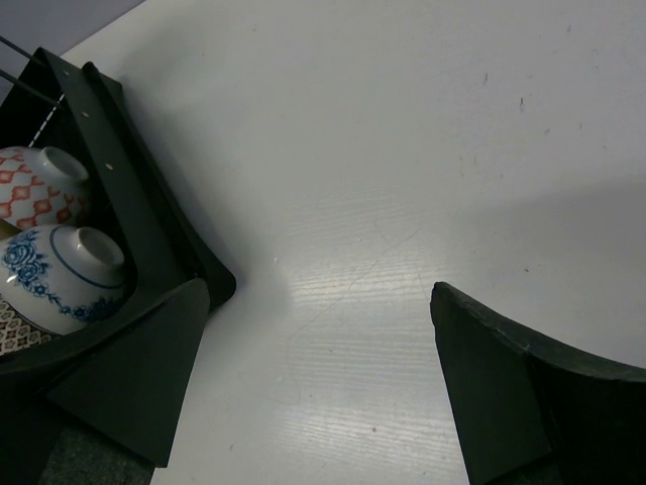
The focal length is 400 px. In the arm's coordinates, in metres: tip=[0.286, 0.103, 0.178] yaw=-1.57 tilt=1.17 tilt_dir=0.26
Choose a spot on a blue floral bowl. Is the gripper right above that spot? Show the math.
Blue floral bowl: at (66, 273)
Going straight down, the gripper lands at: (444, 310)
Offset right in the image: about -0.271 m
Offset up in the image: about 0.029 m
Image right, in the arm's axes = (cos(yaw), sin(yaw)) = (cos(-1.57), sin(-1.57)) = (0.001, -1.000)
Image up, in the arm's axes = (-sin(yaw), cos(yaw)) = (1.000, 0.001)
Move = offset right * image right + offset up * image up = -0.271 * (0.001, -1.000) + 0.029 * (1.000, 0.001) = (0.029, 0.271) m
Target = tip + move = (0.286, 0.103) + (0.029, 0.271) = (0.315, 0.374) m
Distance to move = sqrt(0.029^2 + 0.271^2) = 0.273 m
Lined up (within 0.02 m)? 0.273 >= 0.02, so no
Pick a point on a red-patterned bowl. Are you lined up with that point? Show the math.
Red-patterned bowl: at (40, 187)
Going straight down, the gripper lands at: (444, 310)
Offset right in the image: about -0.350 m
Offset up in the image: about 0.119 m
Image right, in the arm's axes = (cos(yaw), sin(yaw)) = (cos(-1.57), sin(-1.57)) = (0.001, -1.000)
Image up, in the arm's axes = (-sin(yaw), cos(yaw)) = (1.000, 0.001)
Move = offset right * image right + offset up * image up = -0.350 * (0.001, -1.000) + 0.119 * (1.000, 0.001) = (0.119, 0.350) m
Target = tip + move = (0.286, 0.103) + (0.119, 0.350) = (0.405, 0.453) m
Distance to move = sqrt(0.119^2 + 0.350^2) = 0.370 m
Lined up (within 0.02 m)? 0.370 >= 0.02, so no
